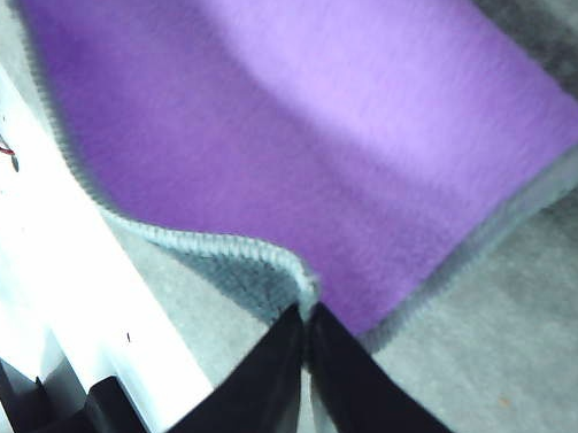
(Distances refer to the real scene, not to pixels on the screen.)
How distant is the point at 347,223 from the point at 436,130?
0.126ft

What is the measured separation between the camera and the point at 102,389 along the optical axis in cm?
40.5

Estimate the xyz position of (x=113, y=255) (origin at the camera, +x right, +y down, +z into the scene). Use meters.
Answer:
(-0.117, 0.026, 0.351)

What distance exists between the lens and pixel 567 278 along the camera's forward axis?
0.441ft

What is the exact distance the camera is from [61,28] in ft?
0.718

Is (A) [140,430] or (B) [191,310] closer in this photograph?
(B) [191,310]

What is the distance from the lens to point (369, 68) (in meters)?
0.153

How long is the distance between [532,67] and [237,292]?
95mm

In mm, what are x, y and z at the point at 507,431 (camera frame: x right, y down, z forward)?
(68, 66, 162)

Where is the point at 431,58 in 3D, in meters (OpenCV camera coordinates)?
(0.039, -0.044, 0.140)

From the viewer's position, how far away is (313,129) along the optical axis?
0.552ft

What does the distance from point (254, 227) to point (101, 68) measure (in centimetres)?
9.7

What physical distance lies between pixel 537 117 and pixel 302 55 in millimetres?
74

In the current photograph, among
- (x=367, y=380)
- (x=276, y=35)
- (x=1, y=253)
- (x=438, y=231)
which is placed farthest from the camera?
(x=1, y=253)

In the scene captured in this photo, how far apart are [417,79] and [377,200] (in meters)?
0.037

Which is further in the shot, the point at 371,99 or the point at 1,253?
the point at 1,253

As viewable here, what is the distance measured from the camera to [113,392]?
1.332ft

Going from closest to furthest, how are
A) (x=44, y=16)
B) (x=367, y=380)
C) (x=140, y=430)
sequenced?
1. (x=367, y=380)
2. (x=44, y=16)
3. (x=140, y=430)

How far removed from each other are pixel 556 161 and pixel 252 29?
106 mm

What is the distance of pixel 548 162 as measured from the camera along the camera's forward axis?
127mm

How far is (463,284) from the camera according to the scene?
0.158 metres

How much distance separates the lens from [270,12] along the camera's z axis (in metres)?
0.170

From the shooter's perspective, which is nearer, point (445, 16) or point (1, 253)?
point (445, 16)
